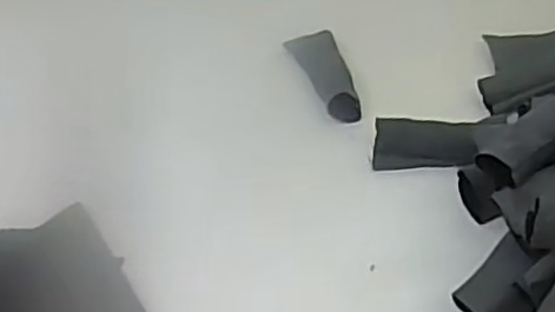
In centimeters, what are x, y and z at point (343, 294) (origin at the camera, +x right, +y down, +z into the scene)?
(4.3, 8.9, 49.0)

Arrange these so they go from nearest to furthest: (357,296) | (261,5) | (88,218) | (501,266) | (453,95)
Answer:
1. (501,266)
2. (357,296)
3. (88,218)
4. (453,95)
5. (261,5)

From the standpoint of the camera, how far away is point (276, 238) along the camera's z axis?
524mm

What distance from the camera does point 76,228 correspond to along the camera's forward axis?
0.531 m

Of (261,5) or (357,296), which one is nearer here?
(357,296)

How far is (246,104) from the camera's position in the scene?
61.2cm

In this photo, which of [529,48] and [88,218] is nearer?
[88,218]

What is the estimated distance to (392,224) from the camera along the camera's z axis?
1.711 feet

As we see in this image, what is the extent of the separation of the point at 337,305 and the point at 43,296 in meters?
0.185

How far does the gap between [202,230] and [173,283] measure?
4.7 centimetres

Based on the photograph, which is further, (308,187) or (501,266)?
(308,187)

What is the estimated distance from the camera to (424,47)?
2.096 ft

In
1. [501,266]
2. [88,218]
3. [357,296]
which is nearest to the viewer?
[501,266]

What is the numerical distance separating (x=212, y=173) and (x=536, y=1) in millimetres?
335

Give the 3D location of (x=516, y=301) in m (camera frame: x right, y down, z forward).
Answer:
(0.137, 0.084, 0.429)

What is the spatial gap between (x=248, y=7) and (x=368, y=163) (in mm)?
230

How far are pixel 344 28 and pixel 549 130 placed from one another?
0.819ft

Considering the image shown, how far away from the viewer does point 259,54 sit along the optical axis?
2.143ft

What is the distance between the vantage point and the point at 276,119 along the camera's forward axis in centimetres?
59.9

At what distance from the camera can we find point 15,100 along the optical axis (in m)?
0.638

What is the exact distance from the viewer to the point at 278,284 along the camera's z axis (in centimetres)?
49.8

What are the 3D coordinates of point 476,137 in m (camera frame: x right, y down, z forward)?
(0.133, -0.012, 0.497)

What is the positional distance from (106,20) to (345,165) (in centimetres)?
29.8
